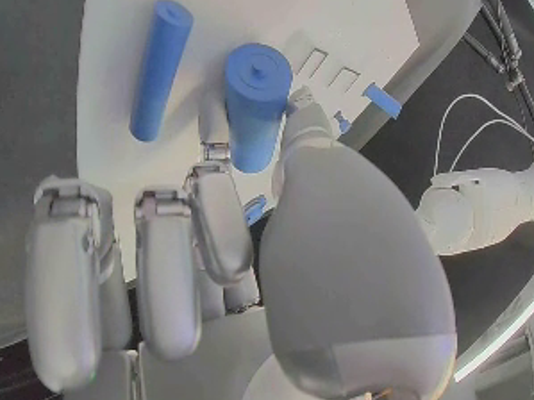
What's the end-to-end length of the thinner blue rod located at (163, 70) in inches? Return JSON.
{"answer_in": 1.9}

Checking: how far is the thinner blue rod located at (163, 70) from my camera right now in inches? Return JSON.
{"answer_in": 3.0}

